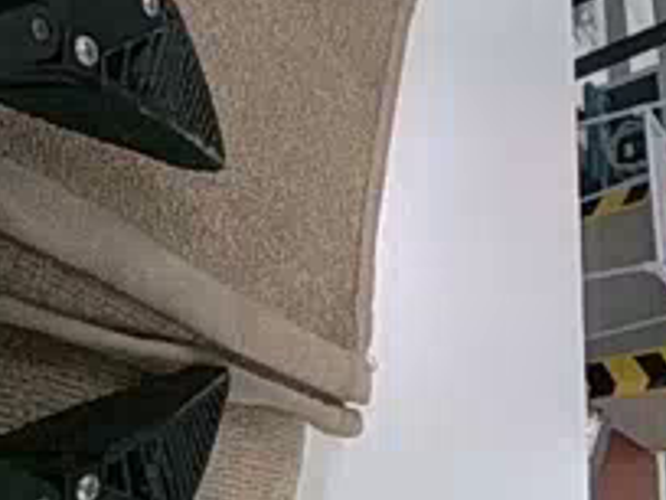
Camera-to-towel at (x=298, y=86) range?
0.265 m from the camera.
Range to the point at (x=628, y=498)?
2.415 m, roughly.
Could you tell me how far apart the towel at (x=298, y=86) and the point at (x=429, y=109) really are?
That's roughly 0.111 m.
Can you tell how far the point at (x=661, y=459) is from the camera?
Roughly 2.662 m from the viewpoint.
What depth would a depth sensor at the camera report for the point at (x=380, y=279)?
About 0.296 m.
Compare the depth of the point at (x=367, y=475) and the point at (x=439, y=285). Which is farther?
The point at (x=439, y=285), by depth.
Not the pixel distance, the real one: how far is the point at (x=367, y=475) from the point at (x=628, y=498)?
They're about 2.537 m apart.
